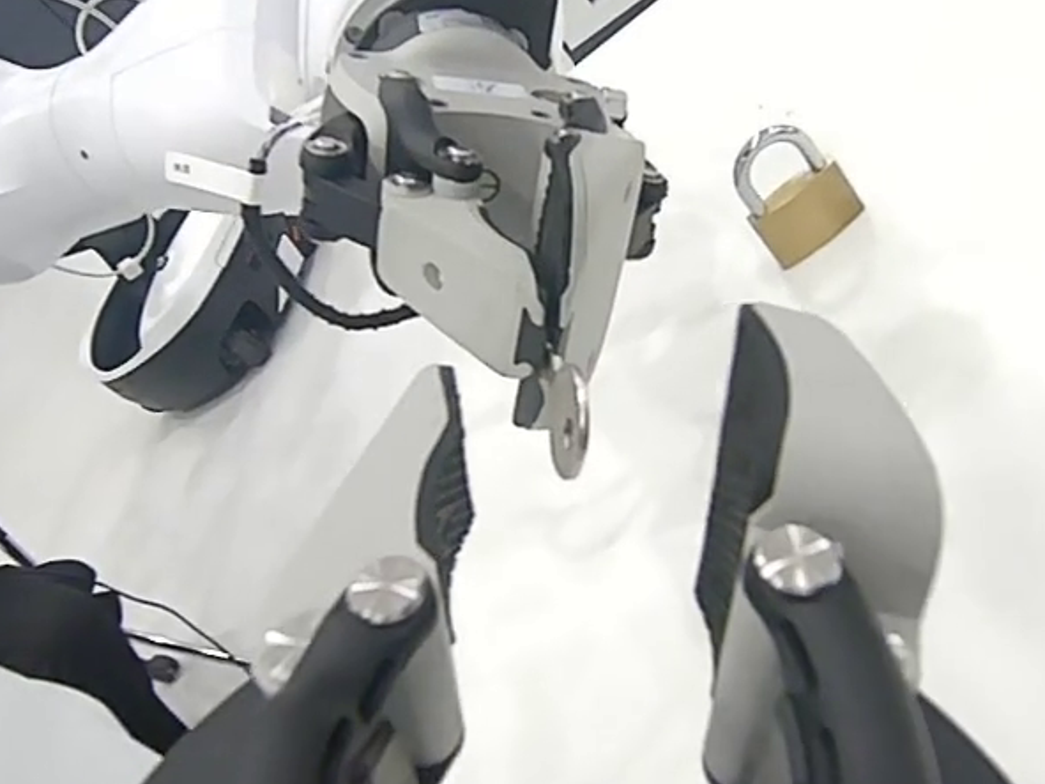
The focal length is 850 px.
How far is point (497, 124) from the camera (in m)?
0.206
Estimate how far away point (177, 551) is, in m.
1.908
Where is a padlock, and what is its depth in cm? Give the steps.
Position in the image: (810, 206)
Endpoints: (750, 218), (829, 161)
Span in pixels = sqrt((829 - 750)^2 + (218 - 161)^2) = 97 px
True span ≈ 3.9 cm
Depth = focal length * true span / span in pixels = 850 * 3.9 / 97 = 34.2 cm
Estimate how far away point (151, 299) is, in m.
2.229
